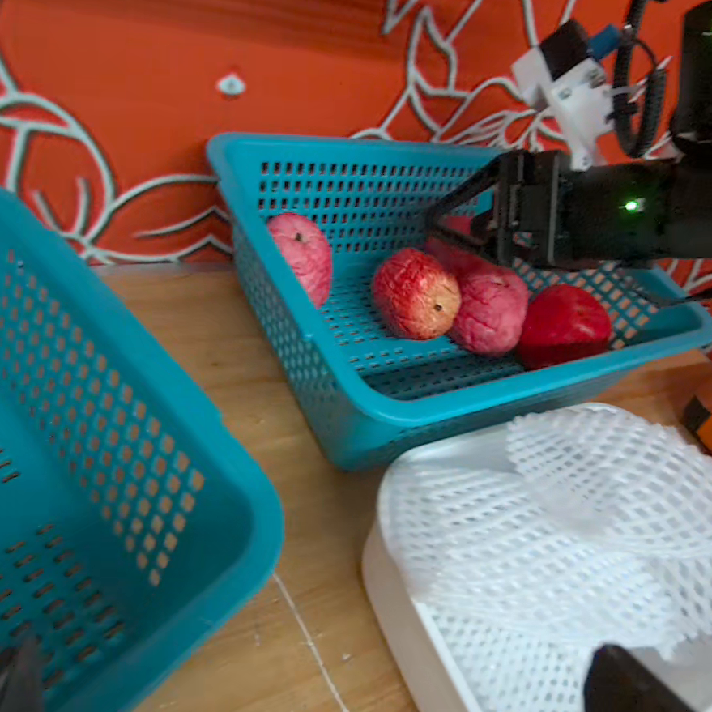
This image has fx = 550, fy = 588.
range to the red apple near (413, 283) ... 43 cm
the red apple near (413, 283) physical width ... 6 cm
